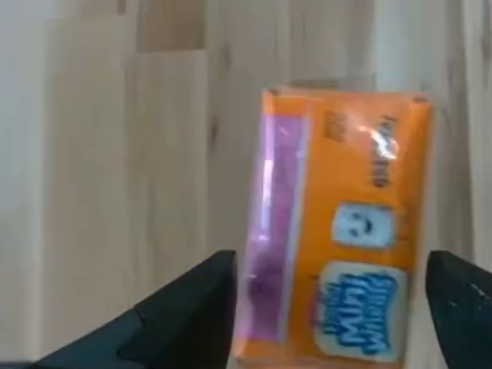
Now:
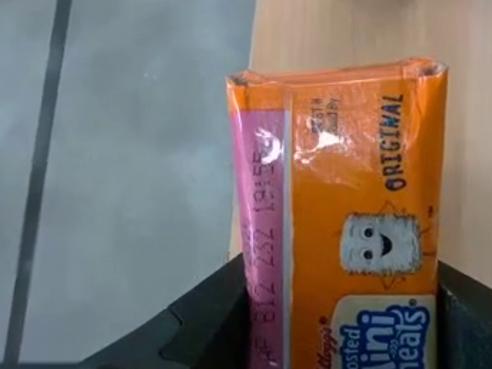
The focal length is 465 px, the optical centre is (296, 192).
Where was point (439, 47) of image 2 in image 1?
out of view
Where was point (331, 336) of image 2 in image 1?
moved
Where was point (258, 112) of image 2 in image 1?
moved
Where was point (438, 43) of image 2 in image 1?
out of view
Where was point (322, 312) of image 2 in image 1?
moved
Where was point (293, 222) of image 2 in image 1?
moved
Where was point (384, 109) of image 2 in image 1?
moved
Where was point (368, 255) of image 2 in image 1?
moved
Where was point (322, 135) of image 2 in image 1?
moved
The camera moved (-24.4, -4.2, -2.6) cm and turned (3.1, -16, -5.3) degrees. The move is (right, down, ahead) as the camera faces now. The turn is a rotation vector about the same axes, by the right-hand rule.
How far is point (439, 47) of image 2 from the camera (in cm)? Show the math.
Same point in image 1: out of view, so can't triangulate
Depth ≈ 20.1 cm
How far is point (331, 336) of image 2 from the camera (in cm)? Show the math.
Same point in image 1: it moved, so can't triangulate
Depth ≈ 8.1 cm
